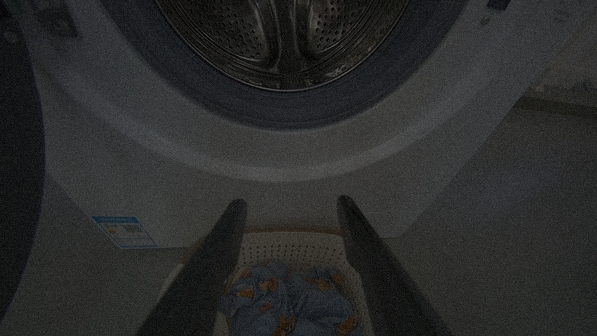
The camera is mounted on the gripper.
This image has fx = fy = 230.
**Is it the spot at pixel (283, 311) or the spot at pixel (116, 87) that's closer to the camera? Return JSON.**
{"result": "spot at pixel (116, 87)"}

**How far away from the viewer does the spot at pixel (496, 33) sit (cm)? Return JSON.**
{"result_cm": 22.0}

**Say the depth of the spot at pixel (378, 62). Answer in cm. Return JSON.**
{"result_cm": 24.8}

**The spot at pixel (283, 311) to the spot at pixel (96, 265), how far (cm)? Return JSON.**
{"result_cm": 35.4}

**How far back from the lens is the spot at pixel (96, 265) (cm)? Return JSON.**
{"result_cm": 40.0}

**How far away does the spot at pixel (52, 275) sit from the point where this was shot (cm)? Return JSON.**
{"result_cm": 37.5}

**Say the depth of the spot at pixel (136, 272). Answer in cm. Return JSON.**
{"result_cm": 40.2}

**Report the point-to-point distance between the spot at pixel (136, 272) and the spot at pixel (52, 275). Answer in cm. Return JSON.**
{"result_cm": 14.1}

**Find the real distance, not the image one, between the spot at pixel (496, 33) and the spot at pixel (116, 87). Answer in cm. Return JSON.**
{"result_cm": 37.5}

